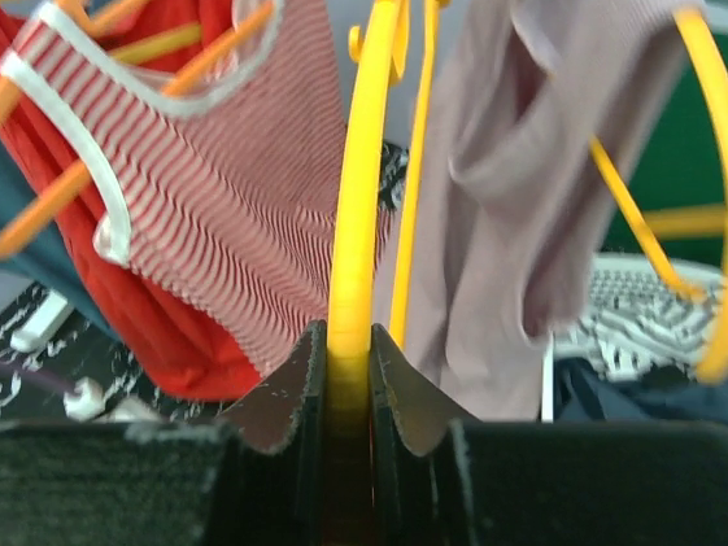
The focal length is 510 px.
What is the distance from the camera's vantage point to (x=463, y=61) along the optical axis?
0.381 m

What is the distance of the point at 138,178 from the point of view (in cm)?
33.7

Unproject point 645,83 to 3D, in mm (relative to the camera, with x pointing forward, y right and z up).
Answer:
(223, 124, 83)

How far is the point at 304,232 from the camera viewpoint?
0.555 m

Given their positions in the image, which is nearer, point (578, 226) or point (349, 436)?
point (349, 436)

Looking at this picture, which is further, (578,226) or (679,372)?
(679,372)

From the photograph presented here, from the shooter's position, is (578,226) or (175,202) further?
(175,202)

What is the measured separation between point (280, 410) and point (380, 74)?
10.3 cm

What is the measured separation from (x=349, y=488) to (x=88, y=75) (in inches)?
11.77

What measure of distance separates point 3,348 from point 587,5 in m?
0.736

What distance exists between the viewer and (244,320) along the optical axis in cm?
42.6

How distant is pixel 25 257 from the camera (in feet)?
1.646

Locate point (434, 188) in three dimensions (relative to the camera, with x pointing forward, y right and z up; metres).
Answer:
(0.448, 0.061, 0.074)

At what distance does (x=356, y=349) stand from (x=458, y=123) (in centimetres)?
33.1

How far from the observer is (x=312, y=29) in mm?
453

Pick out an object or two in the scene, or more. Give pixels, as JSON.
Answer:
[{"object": "hanger", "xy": [356, 212]}]

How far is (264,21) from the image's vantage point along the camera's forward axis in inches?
16.11

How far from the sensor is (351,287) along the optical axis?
0.120 metres
